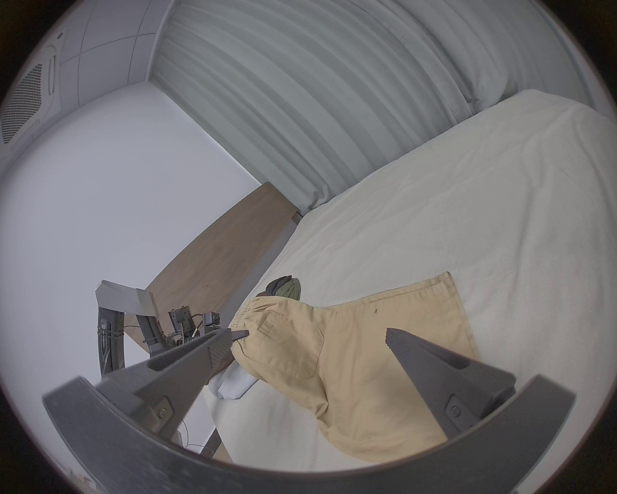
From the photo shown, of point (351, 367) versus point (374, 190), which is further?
point (374, 190)

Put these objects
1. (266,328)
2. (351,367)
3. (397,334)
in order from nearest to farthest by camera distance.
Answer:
(397,334) → (351,367) → (266,328)

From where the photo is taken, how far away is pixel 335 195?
1.301 meters

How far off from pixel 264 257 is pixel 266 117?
1040mm

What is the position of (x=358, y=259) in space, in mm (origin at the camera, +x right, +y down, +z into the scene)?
(147, 33, 474)

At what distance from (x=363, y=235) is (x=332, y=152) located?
2.660ft

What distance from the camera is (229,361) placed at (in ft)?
1.495

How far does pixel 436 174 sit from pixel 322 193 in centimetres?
95.7

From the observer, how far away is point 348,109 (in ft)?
2.691

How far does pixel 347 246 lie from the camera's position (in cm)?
57.5

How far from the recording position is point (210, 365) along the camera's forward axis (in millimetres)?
66

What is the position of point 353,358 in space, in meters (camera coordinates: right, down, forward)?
(0.076, 0.184, 0.242)

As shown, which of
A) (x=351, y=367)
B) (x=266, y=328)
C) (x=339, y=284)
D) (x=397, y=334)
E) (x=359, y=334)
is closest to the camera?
(x=397, y=334)

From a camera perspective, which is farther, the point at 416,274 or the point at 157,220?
the point at 157,220

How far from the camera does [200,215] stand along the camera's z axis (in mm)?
1037

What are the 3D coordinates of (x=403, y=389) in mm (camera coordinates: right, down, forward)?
(117, 173, 148)

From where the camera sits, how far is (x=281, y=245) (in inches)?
51.49

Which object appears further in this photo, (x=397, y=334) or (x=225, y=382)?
(x=225, y=382)

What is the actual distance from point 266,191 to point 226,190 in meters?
0.342

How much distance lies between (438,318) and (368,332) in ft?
0.392

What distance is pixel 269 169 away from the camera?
1.311 metres

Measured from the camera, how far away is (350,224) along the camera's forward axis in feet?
2.257

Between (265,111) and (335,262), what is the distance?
3.917 feet
